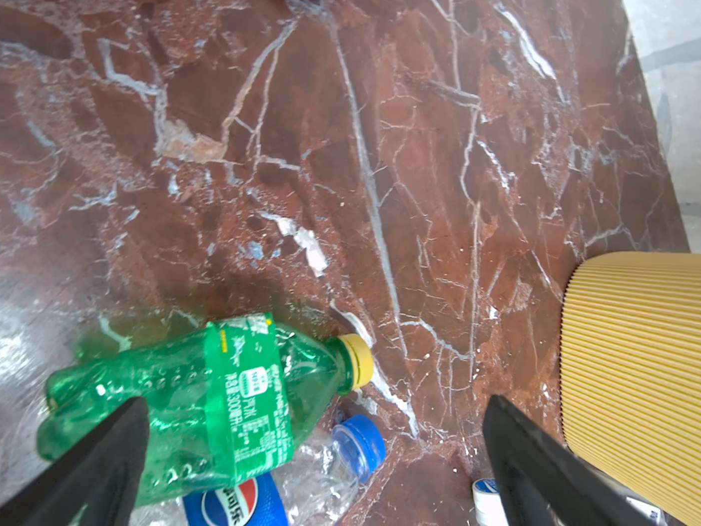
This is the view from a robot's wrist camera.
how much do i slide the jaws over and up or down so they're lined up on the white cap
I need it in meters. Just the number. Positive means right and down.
(0.140, 0.221)
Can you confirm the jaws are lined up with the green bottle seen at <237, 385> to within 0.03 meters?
nope
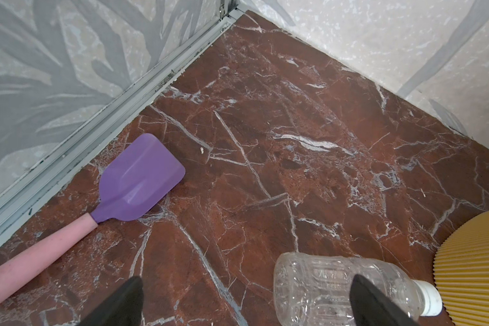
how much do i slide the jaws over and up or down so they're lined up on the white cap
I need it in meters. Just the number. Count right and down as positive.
(0.188, 0.126)
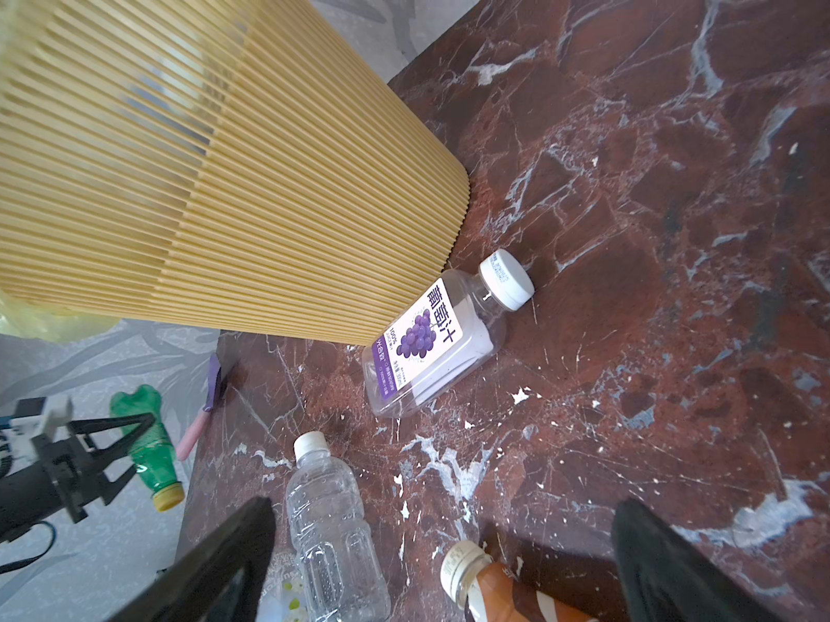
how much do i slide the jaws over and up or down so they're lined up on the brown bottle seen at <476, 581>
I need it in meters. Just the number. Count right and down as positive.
(0.025, 0.139)
